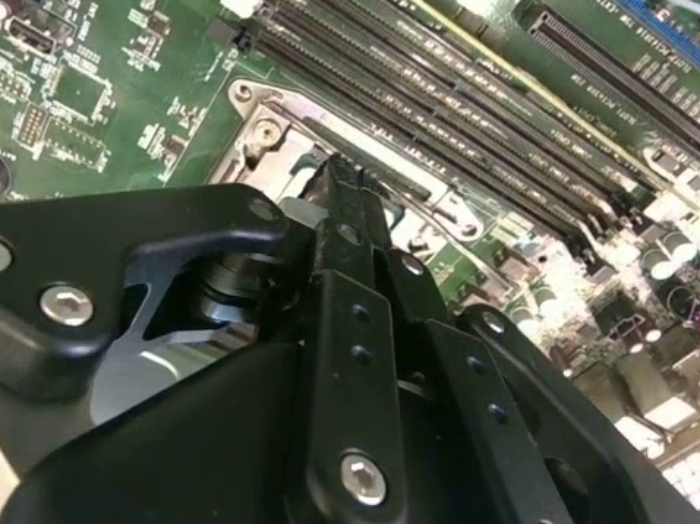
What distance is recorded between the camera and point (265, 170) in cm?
18.9

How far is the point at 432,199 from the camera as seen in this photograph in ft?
0.668

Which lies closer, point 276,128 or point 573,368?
point 276,128

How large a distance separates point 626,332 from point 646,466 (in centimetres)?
14.5

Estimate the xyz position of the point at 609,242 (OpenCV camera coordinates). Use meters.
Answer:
(0.087, -0.007, 0.201)

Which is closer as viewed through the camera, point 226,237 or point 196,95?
point 226,237

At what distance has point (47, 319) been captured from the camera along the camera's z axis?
0.213 feet

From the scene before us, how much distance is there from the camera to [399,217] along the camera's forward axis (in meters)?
0.204

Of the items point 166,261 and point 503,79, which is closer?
point 166,261

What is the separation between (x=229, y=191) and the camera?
0.108m

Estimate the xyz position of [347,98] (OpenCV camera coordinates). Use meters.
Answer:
(-0.001, -0.051, 0.180)

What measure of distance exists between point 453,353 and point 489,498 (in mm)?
27

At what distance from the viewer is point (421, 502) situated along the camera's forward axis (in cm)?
7.4

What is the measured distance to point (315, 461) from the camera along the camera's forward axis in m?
0.063

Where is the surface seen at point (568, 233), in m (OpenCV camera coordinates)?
(0.077, -0.010, 0.211)

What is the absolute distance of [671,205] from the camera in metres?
0.202

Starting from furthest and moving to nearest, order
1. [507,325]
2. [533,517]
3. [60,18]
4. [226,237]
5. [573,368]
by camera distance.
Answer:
[573,368] > [60,18] > [507,325] > [226,237] > [533,517]

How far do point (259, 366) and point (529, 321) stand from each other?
0.564 feet

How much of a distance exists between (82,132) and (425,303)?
0.453 feet

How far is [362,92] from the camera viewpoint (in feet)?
0.588

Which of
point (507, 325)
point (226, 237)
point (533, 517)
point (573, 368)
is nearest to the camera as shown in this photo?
point (533, 517)

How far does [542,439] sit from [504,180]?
0.381ft

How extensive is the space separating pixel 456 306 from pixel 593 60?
10.2cm
